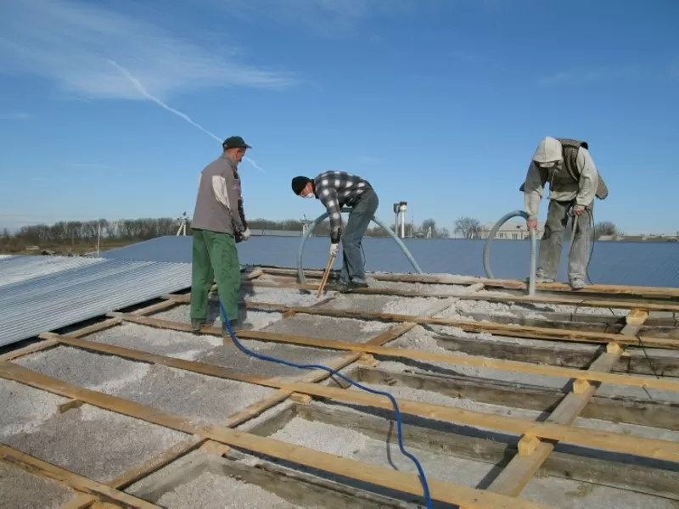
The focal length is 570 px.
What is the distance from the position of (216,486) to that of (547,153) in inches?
163

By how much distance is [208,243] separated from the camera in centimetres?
468

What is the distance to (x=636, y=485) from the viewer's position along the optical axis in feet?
7.29

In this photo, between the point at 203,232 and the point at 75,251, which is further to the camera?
the point at 75,251

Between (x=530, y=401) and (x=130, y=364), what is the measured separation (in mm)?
2782

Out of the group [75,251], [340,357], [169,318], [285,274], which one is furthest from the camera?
[75,251]

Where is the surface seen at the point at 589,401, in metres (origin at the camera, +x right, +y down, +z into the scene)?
(1.28, 0.75, 2.90)

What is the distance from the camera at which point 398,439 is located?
272 centimetres

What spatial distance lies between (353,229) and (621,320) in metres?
2.53

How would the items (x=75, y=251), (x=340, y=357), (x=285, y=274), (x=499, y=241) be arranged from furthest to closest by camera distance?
1. (x=75, y=251)
2. (x=499, y=241)
3. (x=285, y=274)
4. (x=340, y=357)

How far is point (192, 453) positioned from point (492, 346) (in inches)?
88.4

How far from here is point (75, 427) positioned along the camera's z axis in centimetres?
306

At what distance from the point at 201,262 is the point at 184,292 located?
1.73m

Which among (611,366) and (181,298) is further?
(181,298)

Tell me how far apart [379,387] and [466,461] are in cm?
98

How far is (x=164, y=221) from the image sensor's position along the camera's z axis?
27734 mm

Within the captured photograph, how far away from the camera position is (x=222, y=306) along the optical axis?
457 centimetres

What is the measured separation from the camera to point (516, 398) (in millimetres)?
3104

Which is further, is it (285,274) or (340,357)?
(285,274)

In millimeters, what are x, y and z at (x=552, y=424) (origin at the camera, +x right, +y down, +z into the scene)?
(923, 736, 2449)

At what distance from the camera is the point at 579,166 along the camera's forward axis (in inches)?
202

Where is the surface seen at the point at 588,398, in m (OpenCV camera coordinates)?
(1.27, 0.74, 2.90)

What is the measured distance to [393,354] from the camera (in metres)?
3.73
